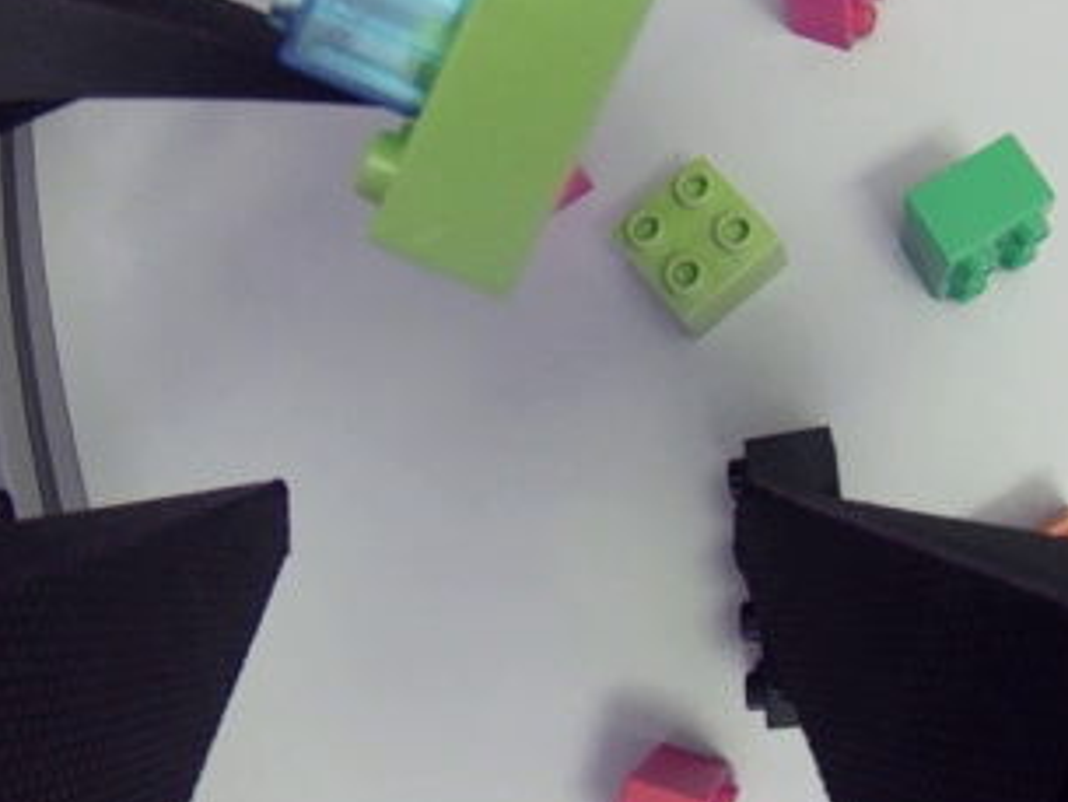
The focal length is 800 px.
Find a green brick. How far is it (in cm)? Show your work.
Location: (705, 250)
Opposite edges: (655, 194), (745, 296)
Size in pixels = √((745 - 655)² + (296 - 194)²) = 136 px
Real size ≈ 3.4 cm
Distance = focal length × real size / size in pixels = 800 × 3.4 / 136 = 20.0 cm
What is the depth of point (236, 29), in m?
0.115
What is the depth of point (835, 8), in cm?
19.2
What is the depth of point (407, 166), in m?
0.092
